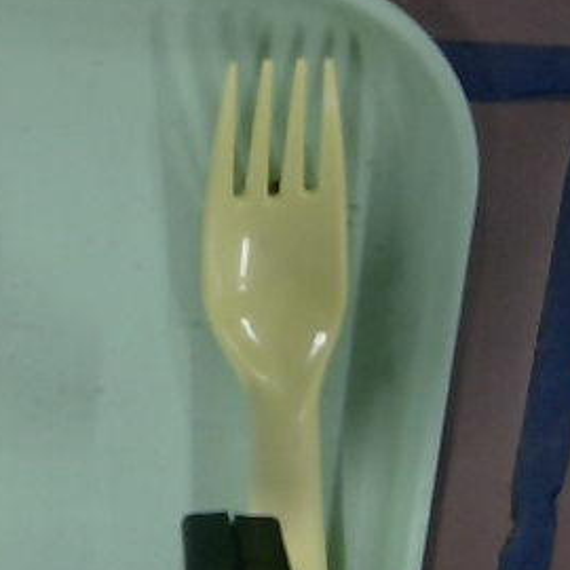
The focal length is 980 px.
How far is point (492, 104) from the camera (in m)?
0.170
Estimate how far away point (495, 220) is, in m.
0.175
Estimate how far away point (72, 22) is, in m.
0.164
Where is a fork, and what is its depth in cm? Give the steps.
Pixel: (273, 229)
Edge pixels: (218, 337), (336, 337)
Span in the image = 336 - 218 = 118 px
True span ≈ 2.1 cm
Depth = focal length · true span / span in the image = 980 · 2.1 / 118 = 17.4 cm
